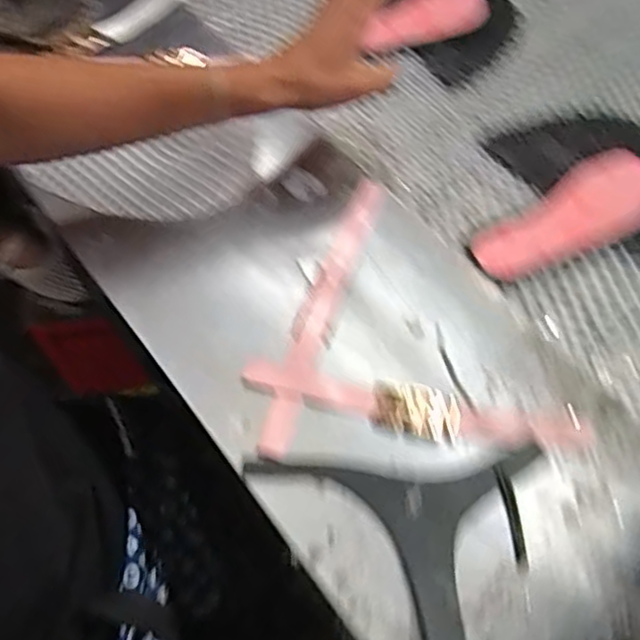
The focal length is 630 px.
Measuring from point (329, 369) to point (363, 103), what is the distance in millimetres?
296

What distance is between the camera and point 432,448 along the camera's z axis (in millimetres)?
440

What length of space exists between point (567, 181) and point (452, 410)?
27.7 cm

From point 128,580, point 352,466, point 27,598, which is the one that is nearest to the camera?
point 27,598

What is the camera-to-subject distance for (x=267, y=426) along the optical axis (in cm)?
44.7

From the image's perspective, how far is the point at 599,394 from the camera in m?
0.47

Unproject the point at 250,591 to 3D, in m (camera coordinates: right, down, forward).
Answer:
(-0.058, 0.227, 0.527)

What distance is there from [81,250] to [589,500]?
431 millimetres

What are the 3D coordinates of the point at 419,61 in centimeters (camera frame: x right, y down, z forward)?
(10.6, -27.6, 66.5)

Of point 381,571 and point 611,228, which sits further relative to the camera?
point 611,228

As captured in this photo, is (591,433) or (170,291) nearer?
(591,433)

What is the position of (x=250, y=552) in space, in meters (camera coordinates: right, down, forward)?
(-0.060, 0.202, 0.545)

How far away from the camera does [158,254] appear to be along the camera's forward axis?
20.23 inches

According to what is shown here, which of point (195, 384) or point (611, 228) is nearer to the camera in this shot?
point (195, 384)

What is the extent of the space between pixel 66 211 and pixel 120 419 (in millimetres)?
189

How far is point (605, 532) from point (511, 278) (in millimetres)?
215

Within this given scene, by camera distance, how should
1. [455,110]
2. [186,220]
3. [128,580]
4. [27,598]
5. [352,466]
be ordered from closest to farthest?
[27,598]
[352,466]
[128,580]
[186,220]
[455,110]

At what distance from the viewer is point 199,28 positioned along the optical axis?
63.6 centimetres

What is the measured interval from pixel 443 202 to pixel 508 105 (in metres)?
0.16

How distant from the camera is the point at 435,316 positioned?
49.4 cm

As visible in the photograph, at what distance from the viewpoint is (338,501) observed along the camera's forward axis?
424 millimetres

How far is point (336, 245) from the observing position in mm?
525

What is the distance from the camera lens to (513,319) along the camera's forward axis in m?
0.49
